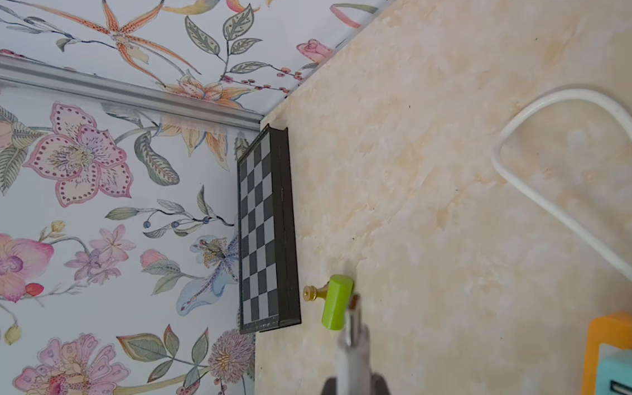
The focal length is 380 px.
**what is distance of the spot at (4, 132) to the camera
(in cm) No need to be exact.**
64 centimeters

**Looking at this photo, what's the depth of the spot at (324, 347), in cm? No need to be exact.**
52 centimeters

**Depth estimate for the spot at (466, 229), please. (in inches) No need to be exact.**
13 inches

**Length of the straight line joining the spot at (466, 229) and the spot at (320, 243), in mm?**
255 millimeters

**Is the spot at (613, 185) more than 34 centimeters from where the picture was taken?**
no

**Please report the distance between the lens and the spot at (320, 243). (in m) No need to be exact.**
0.55 meters

